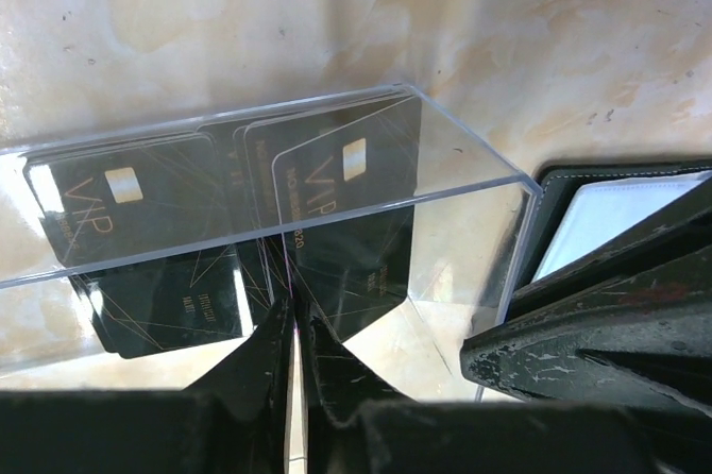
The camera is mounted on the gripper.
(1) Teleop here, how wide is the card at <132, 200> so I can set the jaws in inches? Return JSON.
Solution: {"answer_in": 1.3}
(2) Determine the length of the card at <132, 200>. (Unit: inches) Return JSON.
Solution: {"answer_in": 2.2}
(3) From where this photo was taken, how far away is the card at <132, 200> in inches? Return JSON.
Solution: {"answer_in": 5.6}
